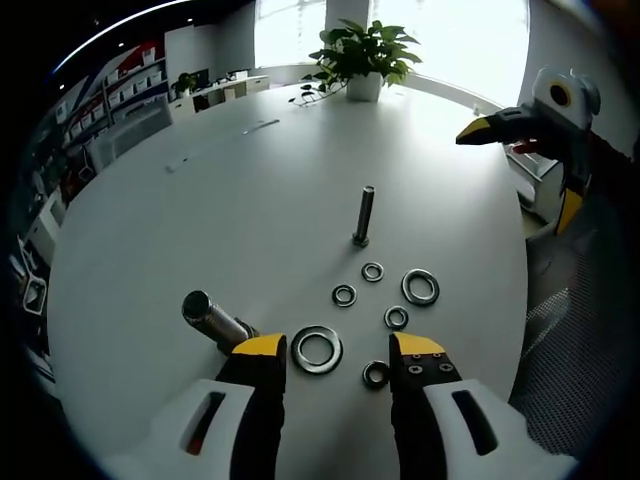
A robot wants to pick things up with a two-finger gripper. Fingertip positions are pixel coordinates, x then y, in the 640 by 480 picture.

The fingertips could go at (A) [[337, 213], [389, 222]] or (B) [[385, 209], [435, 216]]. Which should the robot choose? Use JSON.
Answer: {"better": "A", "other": "misses"}

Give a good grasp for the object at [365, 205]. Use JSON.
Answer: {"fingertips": [[349, 211], [377, 228]]}

